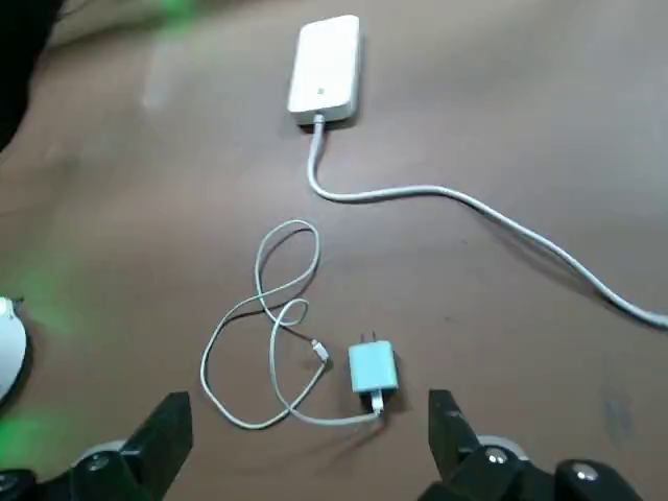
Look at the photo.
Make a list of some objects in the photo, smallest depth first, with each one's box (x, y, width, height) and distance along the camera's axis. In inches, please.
- white charger: [349, 334, 50, 79]; 14.8 in
- white charging cable: [200, 219, 180, 211]; 17.9 in
- white charger: [287, 15, 74, 110]; 21.9 in
- white power strip: [288, 16, 380, 314]; 23.4 in

